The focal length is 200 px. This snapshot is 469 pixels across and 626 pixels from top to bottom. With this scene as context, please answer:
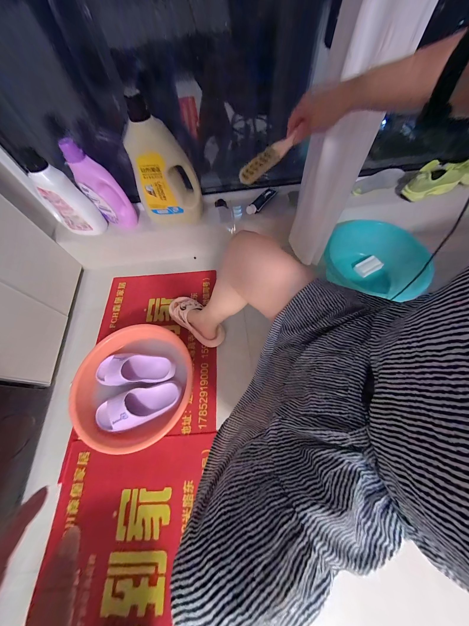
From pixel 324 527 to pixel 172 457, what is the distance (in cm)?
51.2

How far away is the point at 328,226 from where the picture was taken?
0.733 meters

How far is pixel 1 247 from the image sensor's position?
0.712 m

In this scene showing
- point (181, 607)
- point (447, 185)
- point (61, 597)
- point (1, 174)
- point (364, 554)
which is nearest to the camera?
point (181, 607)

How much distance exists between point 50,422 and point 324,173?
1.294 m

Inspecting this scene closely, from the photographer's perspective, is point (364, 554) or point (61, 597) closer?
point (364, 554)

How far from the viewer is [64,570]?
1.724 ft

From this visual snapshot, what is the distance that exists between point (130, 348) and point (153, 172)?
1.985 feet

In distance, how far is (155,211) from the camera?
0.803 metres

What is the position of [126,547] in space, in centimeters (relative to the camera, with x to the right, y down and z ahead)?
(-29.5, 64.0, 54.9)

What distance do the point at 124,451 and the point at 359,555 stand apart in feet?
1.779

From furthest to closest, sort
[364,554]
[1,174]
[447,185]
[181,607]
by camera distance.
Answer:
1. [447,185]
2. [1,174]
3. [364,554]
4. [181,607]

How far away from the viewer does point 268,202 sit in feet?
2.778

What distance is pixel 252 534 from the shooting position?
236 mm

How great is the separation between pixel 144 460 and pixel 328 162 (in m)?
1.016

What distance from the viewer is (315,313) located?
421 mm

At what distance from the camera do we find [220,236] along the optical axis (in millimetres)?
922

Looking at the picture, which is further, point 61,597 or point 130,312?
point 130,312

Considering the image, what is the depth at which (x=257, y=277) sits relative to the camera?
41.8 centimetres

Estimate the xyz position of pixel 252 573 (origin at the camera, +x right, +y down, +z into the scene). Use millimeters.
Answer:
(19, 278, 215)

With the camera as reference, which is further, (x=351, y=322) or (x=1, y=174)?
(x=1, y=174)

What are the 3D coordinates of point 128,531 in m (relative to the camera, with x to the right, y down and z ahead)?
(-0.295, 0.609, 0.561)

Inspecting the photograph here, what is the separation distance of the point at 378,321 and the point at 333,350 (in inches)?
3.64
